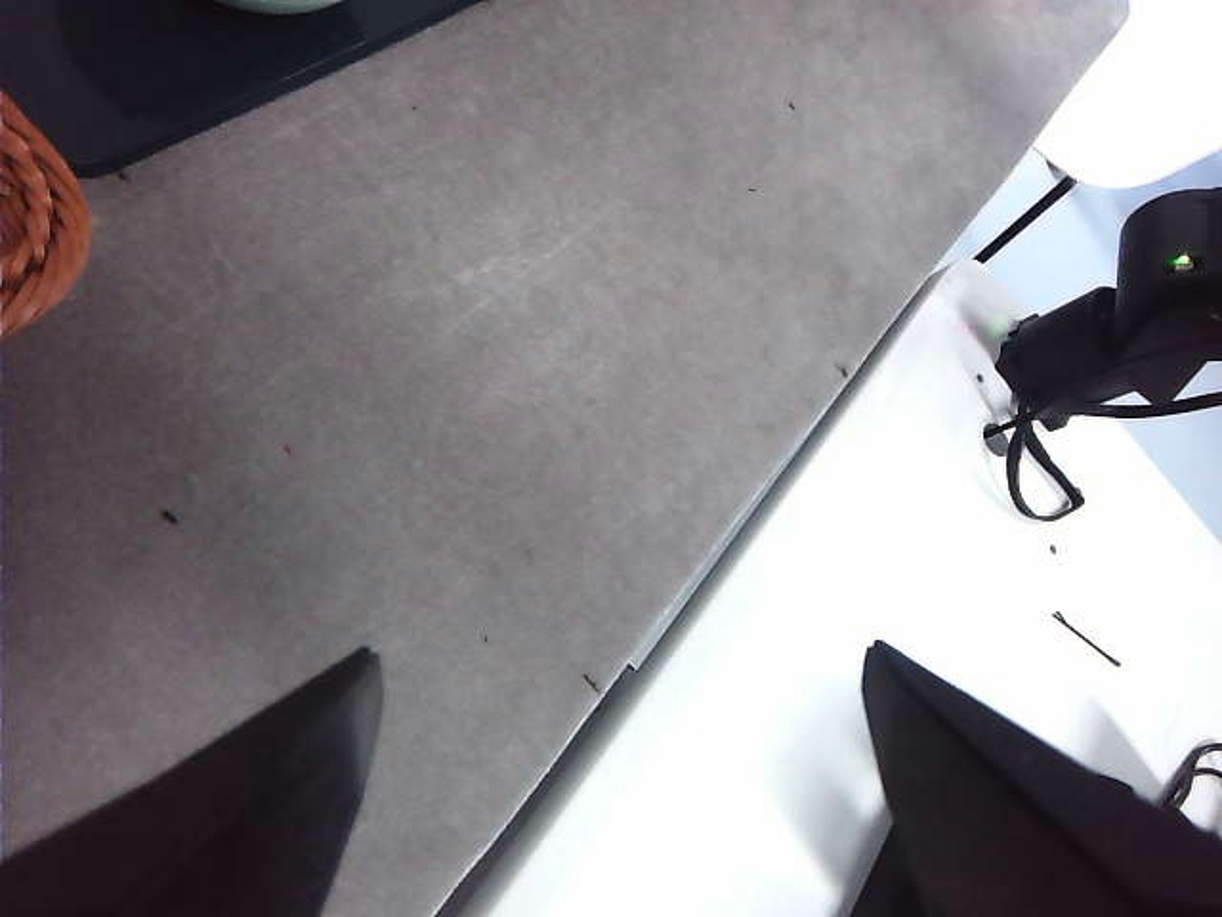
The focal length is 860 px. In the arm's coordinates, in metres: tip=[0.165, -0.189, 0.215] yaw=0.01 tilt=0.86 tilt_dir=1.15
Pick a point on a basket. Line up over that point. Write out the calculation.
Basket: at (44, 214)
Where the gripper would land: (368, 762)
Error right in the image ≈ -0.111 m
Error up in the image ≈ 0.127 m
Image right, in the arm's axes = (cos(yaw), sin(yaw)) = (cos(0.01), sin(0.01)) = (1.000, 0.010)
Image up, in the arm's axes = (-sin(yaw), cos(yaw)) = (-0.010, 1.000)
Move = error right * image right + error up * image up = -0.111 * (1.000, 0.010) + 0.127 * (-0.010, 1.000) = (-0.112, 0.126) m
Target = tip + move = (0.165, -0.189) + (-0.112, 0.126) = (0.053, -0.063) m
Distance to move = sqrt((-0.112)^2 + 0.126^2) = 0.169 m
Lined up already (within 0.02 m)? 0.169 >= 0.02, so no
